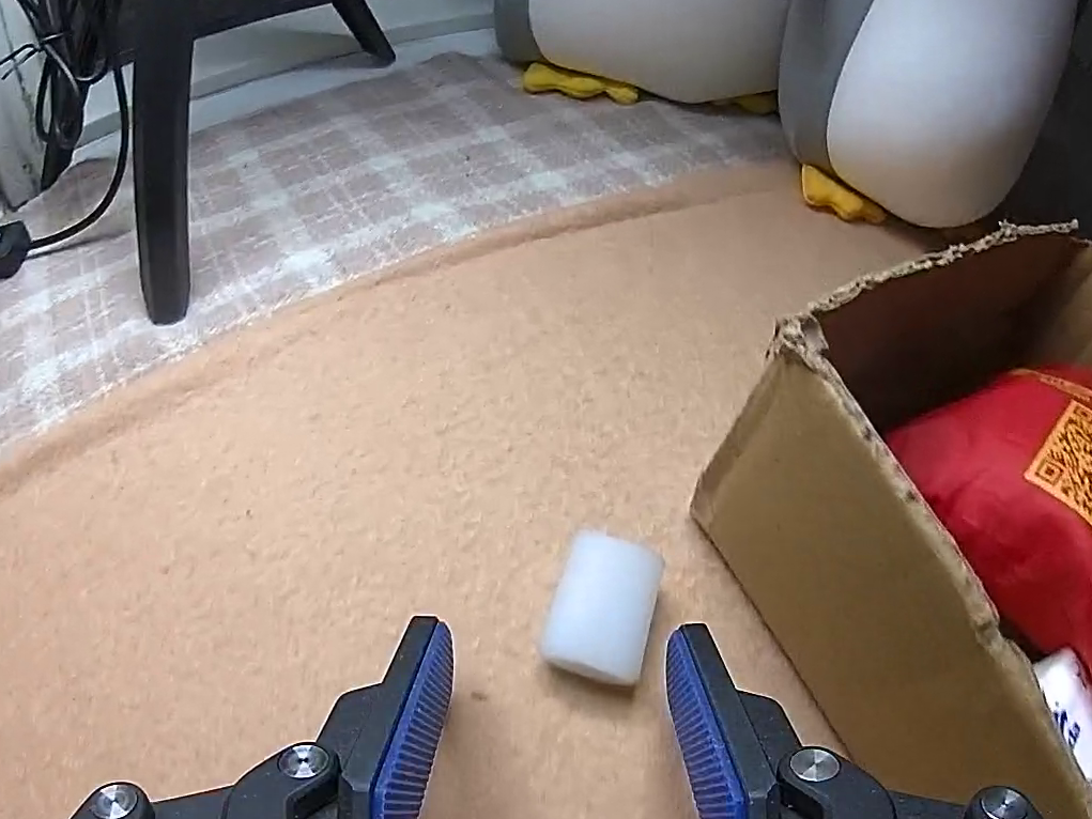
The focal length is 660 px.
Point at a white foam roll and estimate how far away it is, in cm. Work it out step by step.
Pixel: (605, 595)
Endpoints: (584, 675), (625, 541)
Size in pixels = √((625 − 584)² + (675 − 541)²) = 140 px
Real size ≈ 3.0 cm
Distance = focal length × real size / size in pixels = 660 × 3.0 / 140 = 14.1 cm
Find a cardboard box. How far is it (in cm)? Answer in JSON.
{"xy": [855, 575], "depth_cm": 11.1}
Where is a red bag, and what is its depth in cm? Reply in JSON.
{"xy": [1080, 518], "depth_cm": 11.5}
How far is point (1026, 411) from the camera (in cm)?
13.7
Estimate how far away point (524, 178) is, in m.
0.240
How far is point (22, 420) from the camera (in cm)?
15.4
